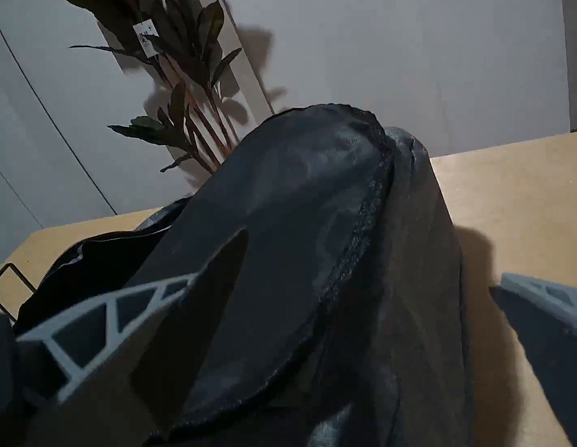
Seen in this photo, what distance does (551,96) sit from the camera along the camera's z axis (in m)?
1.310

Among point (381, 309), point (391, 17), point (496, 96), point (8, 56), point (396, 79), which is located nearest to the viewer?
point (381, 309)

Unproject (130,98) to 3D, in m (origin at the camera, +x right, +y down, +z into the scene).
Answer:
(-0.813, -0.616, 2.023)

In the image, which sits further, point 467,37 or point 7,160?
point 7,160

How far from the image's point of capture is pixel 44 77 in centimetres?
208.1

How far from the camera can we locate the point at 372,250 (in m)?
0.198

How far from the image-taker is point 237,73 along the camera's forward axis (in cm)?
164.0

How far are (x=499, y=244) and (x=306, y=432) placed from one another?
11.65 inches

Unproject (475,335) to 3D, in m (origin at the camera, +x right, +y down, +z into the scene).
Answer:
(0.149, 0.095, 0.311)

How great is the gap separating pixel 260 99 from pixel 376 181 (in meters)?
1.669

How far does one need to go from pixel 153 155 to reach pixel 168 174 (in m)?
0.127

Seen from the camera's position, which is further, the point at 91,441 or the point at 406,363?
the point at 406,363

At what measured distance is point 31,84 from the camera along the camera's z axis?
213.3cm

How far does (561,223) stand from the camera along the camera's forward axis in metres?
0.348

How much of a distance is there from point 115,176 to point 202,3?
1.294 meters

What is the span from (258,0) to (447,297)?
162.9cm

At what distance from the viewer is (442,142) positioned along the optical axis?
1.767 meters

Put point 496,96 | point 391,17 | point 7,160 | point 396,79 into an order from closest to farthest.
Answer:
point 496,96 < point 391,17 < point 396,79 < point 7,160

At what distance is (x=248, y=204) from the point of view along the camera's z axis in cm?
28.0

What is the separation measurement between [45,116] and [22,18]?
551mm

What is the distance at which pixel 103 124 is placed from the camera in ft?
7.152

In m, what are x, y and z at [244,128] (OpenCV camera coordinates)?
(-0.206, -0.413, 1.764)

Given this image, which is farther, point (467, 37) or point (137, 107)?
point (137, 107)
